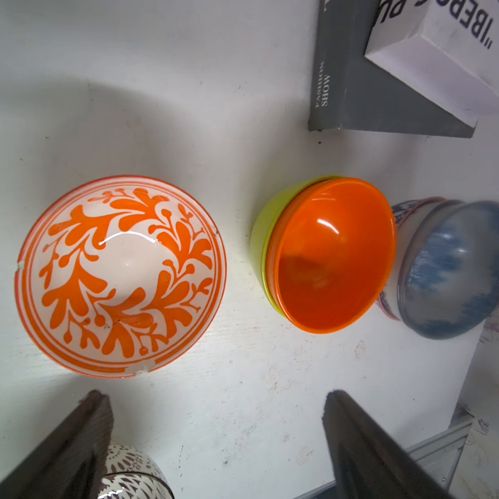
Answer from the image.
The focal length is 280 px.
The jaws are nearer to one of the glossy blue-floral bowl @ (462,257) and the plain orange bowl @ (331,248), namely the plain orange bowl.
In the plane normal to the approach direction, the tool must move to align with the plain lime bowl @ (270,213) by 3.7 centimetres right and 1.4 centimetres up.
